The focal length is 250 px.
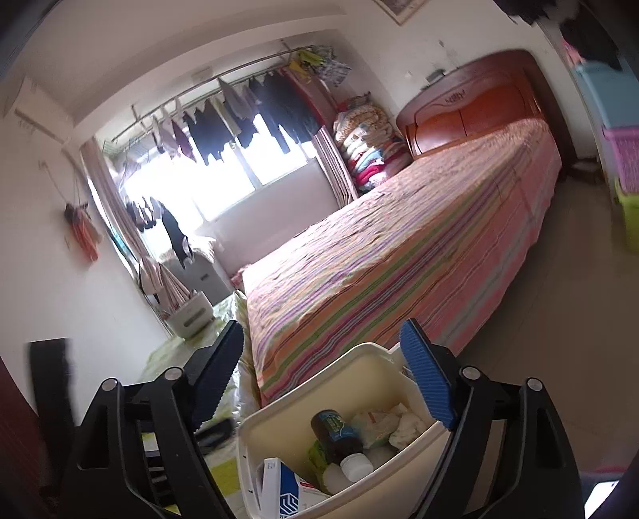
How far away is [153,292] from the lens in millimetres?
1569

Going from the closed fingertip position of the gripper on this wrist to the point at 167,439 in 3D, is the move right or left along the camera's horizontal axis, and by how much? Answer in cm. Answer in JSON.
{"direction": "left", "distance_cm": 4.2}

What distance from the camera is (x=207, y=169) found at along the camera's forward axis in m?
2.586

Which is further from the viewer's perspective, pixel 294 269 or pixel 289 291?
pixel 294 269

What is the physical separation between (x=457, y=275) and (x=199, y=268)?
2.125 m

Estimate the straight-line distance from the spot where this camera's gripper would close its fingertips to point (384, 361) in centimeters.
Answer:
14.5

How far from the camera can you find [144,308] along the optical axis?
4.690 ft

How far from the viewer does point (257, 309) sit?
65.7 cm

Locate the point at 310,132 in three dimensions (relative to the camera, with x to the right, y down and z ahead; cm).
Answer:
(-11.1, -144.5, 248.5)

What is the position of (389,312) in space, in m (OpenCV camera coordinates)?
(0.128, 0.093, 0.437)

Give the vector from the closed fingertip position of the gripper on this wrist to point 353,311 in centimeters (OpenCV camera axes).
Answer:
(5.5, 4.9, 29.2)

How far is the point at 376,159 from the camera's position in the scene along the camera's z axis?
2363mm

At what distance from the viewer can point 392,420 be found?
8.69 inches

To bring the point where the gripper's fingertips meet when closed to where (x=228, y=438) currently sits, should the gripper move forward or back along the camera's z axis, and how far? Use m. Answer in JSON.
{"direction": "forward", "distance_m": 0.092}

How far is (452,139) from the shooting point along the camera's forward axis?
172.3 cm

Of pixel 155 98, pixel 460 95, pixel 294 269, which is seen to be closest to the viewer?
pixel 294 269

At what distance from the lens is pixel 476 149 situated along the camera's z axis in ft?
3.193

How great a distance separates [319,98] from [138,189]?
2.575 m

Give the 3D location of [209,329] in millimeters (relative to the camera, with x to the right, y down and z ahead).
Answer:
(-377, 231, 757)

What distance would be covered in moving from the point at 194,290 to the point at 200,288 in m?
0.064

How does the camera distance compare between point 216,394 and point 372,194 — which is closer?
point 216,394

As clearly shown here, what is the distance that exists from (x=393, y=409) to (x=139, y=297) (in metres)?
1.873

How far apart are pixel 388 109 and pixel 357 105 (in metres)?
0.353

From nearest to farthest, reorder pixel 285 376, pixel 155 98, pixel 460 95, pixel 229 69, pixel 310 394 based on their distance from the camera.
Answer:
pixel 310 394
pixel 285 376
pixel 460 95
pixel 155 98
pixel 229 69

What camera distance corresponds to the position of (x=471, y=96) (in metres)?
1.335

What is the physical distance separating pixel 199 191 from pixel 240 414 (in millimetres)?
2865
